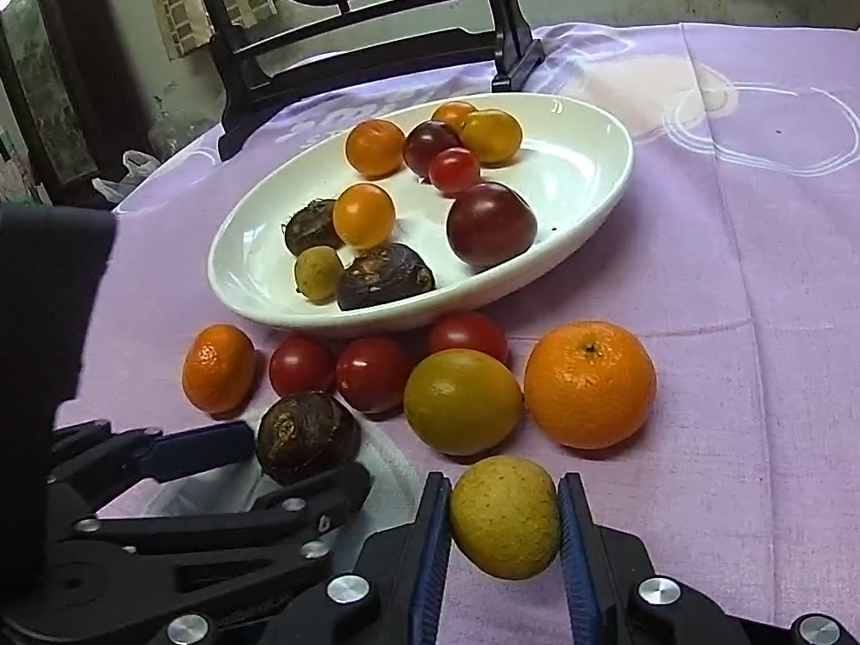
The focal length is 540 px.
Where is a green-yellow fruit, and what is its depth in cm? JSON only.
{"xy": [504, 516], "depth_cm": 10.8}
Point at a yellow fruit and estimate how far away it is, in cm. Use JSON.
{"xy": [460, 403], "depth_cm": 17.6}
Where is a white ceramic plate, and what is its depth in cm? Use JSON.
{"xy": [572, 168], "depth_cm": 31.0}
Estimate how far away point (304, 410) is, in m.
0.20
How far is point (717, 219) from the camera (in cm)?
25.9
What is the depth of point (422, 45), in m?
0.48
